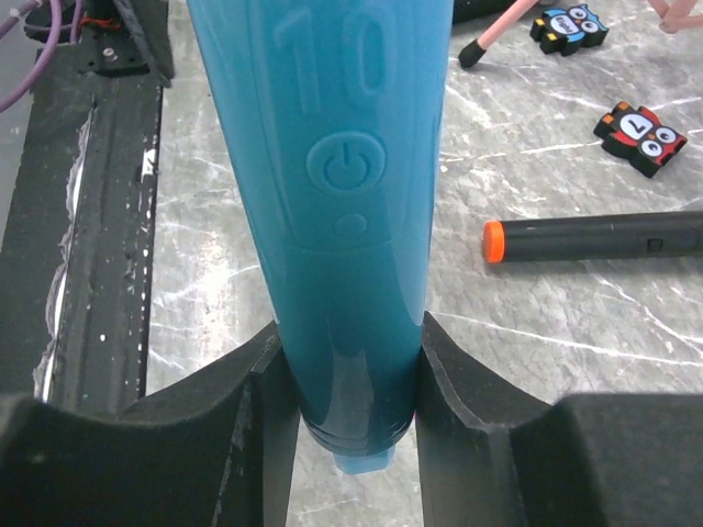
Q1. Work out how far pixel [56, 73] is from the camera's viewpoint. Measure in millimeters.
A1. 491 millimeters from the camera.

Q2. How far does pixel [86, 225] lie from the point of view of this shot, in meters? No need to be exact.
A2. Its depth is about 0.41 meters.

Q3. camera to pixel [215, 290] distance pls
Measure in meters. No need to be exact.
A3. Depth: 0.38 meters.

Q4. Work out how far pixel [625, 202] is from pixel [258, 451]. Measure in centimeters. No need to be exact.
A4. Roughly 42 centimeters in a straight line.

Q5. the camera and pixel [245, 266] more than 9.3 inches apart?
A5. Yes.

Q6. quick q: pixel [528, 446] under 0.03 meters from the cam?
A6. No.

